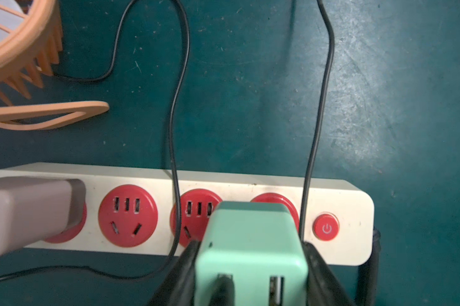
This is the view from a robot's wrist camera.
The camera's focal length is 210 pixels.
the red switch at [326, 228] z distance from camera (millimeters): 130
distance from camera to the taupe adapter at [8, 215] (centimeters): 8.9
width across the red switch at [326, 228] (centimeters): 1.7
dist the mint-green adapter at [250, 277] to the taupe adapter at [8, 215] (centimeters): 10.4
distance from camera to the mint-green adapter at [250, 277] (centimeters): 7.3
